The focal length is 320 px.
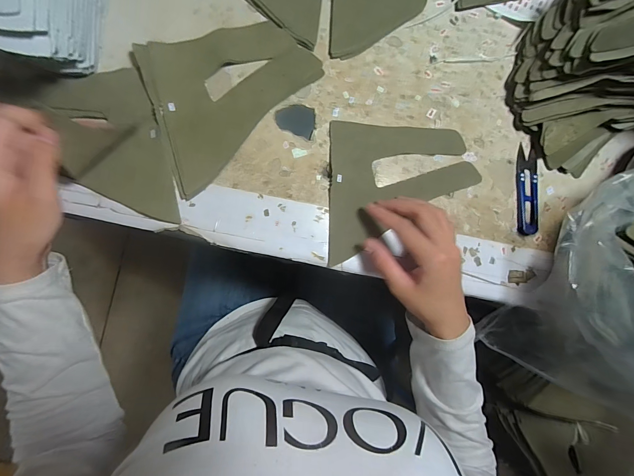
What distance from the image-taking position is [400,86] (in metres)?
0.348

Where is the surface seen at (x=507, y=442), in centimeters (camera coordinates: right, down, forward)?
(31.0, 33.3, 51.4)

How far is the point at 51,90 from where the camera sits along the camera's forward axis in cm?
30.2

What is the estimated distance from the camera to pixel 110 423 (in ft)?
1.062

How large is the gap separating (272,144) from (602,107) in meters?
0.348

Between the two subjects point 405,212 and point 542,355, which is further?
point 542,355

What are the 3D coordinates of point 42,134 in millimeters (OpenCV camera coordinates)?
(-203, -76, 233)

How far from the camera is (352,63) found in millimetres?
342

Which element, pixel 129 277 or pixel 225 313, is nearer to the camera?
pixel 225 313

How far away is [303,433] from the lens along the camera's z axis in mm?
208

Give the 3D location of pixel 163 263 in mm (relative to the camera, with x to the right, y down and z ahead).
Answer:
(-576, 95, 1181)

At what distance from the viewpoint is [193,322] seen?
49.3 centimetres

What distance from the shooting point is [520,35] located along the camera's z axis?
14.18 inches

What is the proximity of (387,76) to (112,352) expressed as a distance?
1.253 meters

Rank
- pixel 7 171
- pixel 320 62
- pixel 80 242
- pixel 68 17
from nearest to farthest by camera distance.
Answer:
pixel 7 171 → pixel 68 17 → pixel 320 62 → pixel 80 242

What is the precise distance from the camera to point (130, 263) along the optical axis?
114.5cm

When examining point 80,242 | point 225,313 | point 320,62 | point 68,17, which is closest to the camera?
point 68,17

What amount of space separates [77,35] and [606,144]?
55.1 cm

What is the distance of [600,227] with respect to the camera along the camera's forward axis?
0.961 feet

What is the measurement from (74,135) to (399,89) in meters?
0.308

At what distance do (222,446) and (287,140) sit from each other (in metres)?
0.268

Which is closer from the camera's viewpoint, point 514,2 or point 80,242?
point 514,2

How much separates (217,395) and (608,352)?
1.109ft
